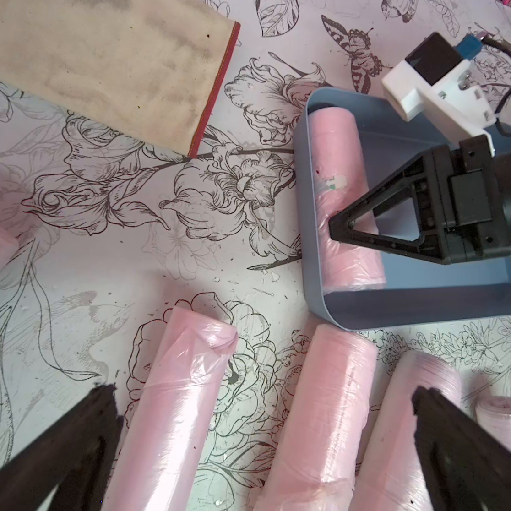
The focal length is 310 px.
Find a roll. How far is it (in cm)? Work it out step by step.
Position in the image: (311, 477)
Edges: (287, 416), (359, 441)
Span in the image = √((359 - 287)² + (441 - 416)²) = 76 px
Physical span ≈ 4.8 cm
Depth = focal length · physical span / span in the image = 310 · 4.8 / 76 = 19.6 cm
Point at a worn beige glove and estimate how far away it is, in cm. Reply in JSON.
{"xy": [82, 33], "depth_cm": 22.0}
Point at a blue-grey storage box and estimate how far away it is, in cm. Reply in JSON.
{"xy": [430, 292], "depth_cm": 29.8}
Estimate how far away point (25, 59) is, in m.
0.21
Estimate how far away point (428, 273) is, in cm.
30.1
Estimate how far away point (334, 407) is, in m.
0.20
